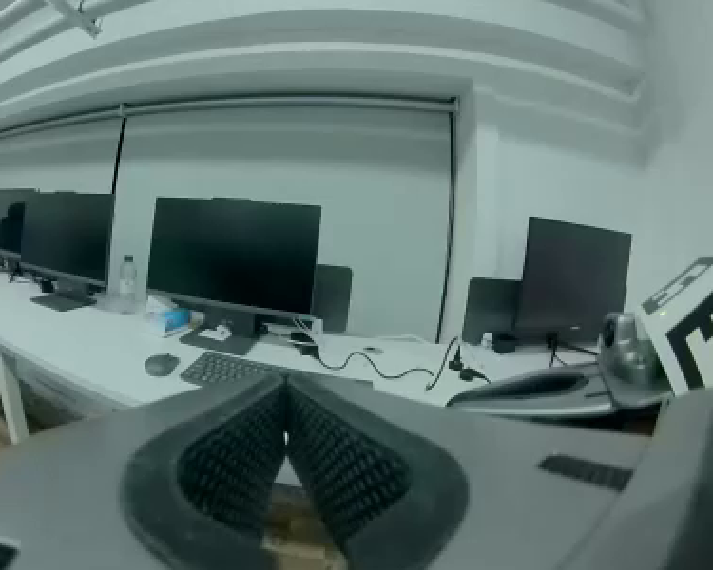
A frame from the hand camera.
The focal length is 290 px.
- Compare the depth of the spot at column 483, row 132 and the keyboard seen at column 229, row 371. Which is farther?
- Measured from the camera, the farther of the spot at column 483, row 132 and the keyboard seen at column 229, row 371 is the spot at column 483, row 132.
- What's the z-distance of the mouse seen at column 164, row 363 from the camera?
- Measured from the camera, the mouse seen at column 164, row 363 is 55.9 centimeters away.
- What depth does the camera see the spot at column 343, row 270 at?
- The range from the camera to the spot at column 343, row 270 is 100.1 centimeters.
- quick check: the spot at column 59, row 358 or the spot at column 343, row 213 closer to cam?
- Of the spot at column 59, row 358 and the spot at column 343, row 213, the one in front from the camera's view is the spot at column 59, row 358.
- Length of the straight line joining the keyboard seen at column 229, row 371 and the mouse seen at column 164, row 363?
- Going straight from the keyboard seen at column 229, row 371 to the mouse seen at column 164, row 363 covers 15.2 centimeters.
